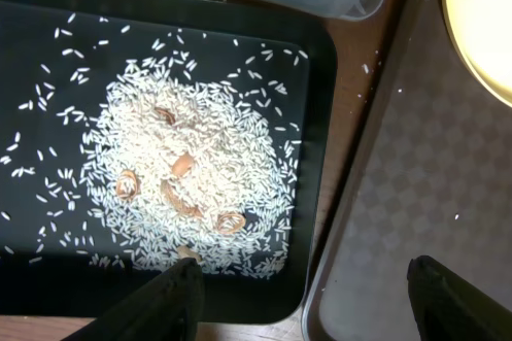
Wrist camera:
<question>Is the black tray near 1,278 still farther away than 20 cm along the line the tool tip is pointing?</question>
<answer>no</answer>
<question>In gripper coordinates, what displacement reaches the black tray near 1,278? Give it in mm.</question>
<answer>left 200 mm, down 98 mm, forward 91 mm</answer>
